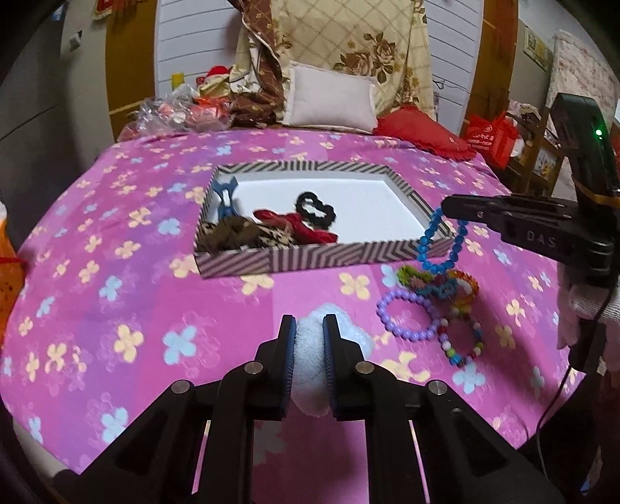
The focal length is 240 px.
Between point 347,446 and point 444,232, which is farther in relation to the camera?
point 444,232

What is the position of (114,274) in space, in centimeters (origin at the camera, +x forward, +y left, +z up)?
(23.1, 25.4, -1.8)

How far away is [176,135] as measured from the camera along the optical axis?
64.3cm

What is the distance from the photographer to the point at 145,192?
1.225 ft

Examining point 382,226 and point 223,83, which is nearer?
point 382,226

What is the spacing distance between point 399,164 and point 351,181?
8.75 inches

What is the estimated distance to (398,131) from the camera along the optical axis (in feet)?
2.554

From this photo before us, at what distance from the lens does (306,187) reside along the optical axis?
15.68 inches

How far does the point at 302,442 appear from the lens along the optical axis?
0.470 feet

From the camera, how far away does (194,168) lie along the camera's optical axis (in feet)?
1.474

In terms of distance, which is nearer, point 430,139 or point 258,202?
point 258,202

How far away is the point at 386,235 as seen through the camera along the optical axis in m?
0.327

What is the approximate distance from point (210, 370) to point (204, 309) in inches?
2.56

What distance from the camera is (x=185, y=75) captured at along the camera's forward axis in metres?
0.794

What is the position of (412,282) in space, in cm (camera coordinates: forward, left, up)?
(26.2, -12.0, -2.6)

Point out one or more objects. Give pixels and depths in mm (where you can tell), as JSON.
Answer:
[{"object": "black scrunchie", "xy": [316, 207], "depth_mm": 355}, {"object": "striped box", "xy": [310, 260], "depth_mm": 256}, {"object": "blue bead bracelet", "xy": [440, 242]}, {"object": "purple bead bracelet", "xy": [407, 316]}, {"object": "white fluffy scrunchie", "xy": [314, 372], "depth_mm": 105}, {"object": "multicoloured bead bracelet", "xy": [462, 342]}]

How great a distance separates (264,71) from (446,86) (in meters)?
0.988

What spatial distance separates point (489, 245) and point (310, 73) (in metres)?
1.007
